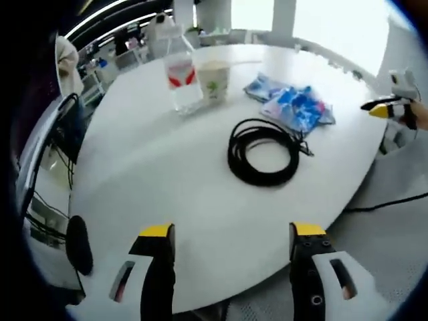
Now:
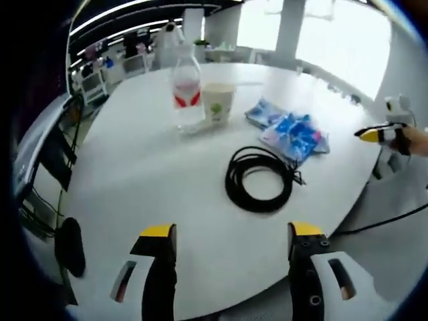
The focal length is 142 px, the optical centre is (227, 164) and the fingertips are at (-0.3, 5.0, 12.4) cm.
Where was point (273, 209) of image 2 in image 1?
[280, 182]
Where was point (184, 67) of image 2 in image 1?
[175, 48]
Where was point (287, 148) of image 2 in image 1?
[291, 120]
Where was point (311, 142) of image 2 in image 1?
[315, 113]
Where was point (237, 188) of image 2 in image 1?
[240, 163]
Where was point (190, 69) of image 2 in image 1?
[181, 49]
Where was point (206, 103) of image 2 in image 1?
[202, 82]
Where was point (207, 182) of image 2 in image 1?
[209, 159]
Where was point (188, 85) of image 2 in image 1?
[182, 65]
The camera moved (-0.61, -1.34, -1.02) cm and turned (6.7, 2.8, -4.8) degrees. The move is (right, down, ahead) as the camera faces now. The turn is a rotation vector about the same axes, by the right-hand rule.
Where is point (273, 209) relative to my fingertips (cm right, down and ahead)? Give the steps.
Match in image 1: (280, 182)
Lens distortion: small
Without the rotation = (280, 182) rotated by (-6.7, -2.8, 4.8) degrees = (271, 203)
Shift in y = 203 - 209 = -6 px, too small to triangulate
Depth ~ 18.6 cm
Right of the camera ~ 6.4 cm
Down from the camera ~ 6.3 cm
Offset = (right, down, depth) - fingertips = (6.4, 6.3, 18.6) - (-0.3, 5.0, 12.4) = (6.7, 1.3, 6.2) cm
Is that point where the fingertips would close? no
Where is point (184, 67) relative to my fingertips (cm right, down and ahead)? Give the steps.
Match in image 1: (175, 48)
Lens distortion: too large to triangulate
Depth ~ 18.0 cm
Right of the camera ~ -7.0 cm
Down from the camera ~ -15.4 cm
Offset = (right, down, depth) - fingertips = (-7.0, -15.4, 18.0) - (-0.3, 5.0, 12.4) = (-6.7, -20.4, 5.6) cm
Is that point where the fingertips would close? no
